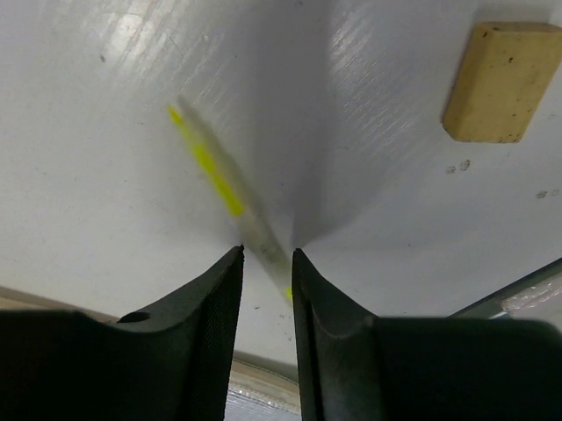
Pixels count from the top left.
1. Distance from camera to pixel (x=147, y=97): does it exceed 70 mm?
[A] Yes
[B] No
[A] Yes
2. Distance from camera to pixel (x=421, y=166): does it exceed 100 mm?
[A] Yes
[B] No
[A] Yes
3. Distance from camera to pixel (x=384, y=19): does it exceed 72 mm?
[A] Yes
[B] No
[A] Yes
4. Distance from camera to pixel (x=477, y=247): does it exceed 70 mm?
[A] Yes
[B] No
[A] Yes
5. Distance from camera to pixel (x=371, y=135): does it exceed 200 mm?
[A] Yes
[B] No
[B] No
6. Distance from camera to pixel (x=510, y=212): does it exceed 200 mm?
[A] No
[B] Yes
[A] No
